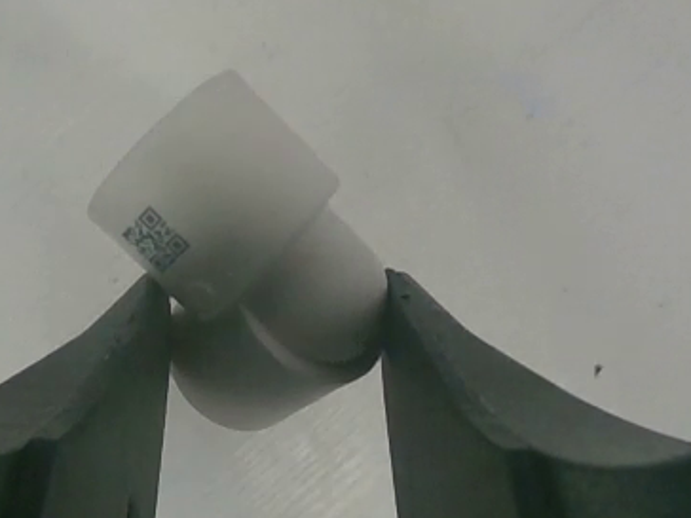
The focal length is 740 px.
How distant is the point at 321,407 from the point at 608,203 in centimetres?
15.4

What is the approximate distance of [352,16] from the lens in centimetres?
31.9

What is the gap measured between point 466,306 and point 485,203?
0.147 feet

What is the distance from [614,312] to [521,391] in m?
0.26

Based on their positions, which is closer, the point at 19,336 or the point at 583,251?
the point at 19,336

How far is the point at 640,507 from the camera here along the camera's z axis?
51 mm

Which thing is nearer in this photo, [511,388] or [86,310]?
[511,388]

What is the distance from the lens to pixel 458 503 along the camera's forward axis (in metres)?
0.09

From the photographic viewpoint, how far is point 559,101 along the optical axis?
335mm

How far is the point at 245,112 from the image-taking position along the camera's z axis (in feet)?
0.43

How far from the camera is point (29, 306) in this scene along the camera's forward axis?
0.28 m

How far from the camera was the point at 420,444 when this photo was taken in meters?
0.11

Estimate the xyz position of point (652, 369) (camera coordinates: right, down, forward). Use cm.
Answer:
(13.1, 4.7, 33.3)

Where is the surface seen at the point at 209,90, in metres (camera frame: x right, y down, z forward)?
(-0.025, -0.031, 0.131)

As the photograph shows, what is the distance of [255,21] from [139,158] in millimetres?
204

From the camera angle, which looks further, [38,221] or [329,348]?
[38,221]

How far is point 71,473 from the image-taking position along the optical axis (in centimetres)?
7.4

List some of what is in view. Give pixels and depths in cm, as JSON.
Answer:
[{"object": "white elbow fitting", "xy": [242, 253], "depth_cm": 12.9}]
